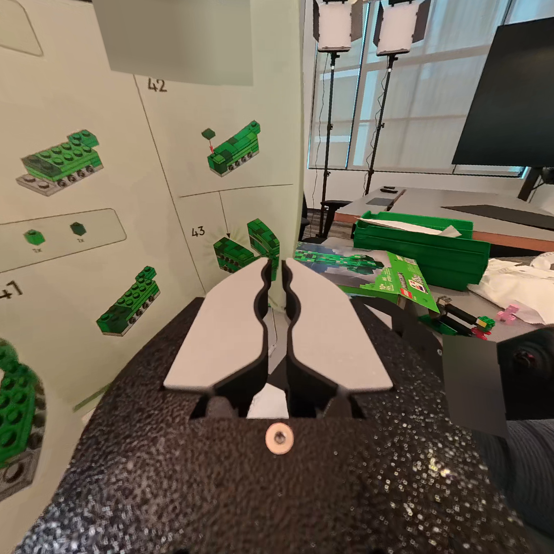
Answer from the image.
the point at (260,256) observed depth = 159 mm
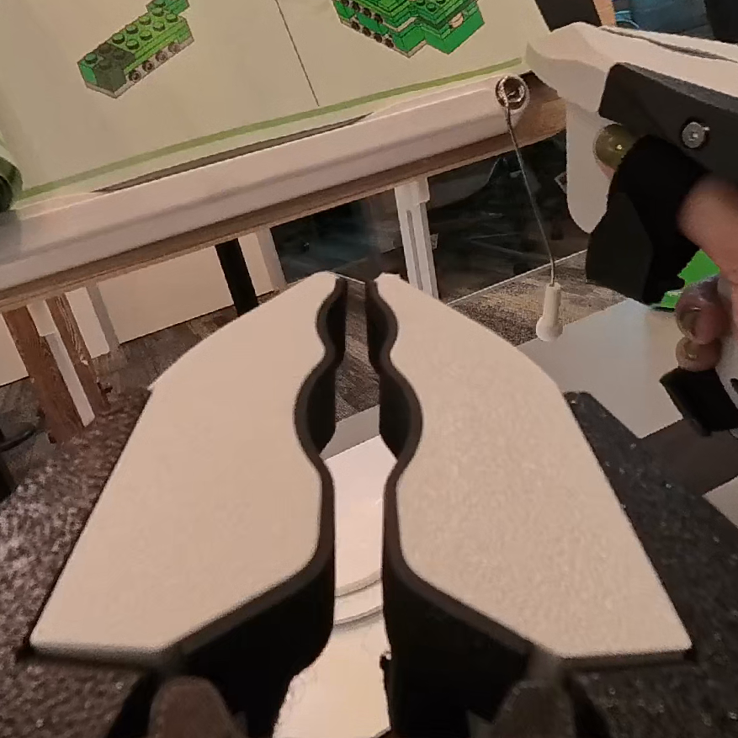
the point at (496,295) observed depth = 2729 mm
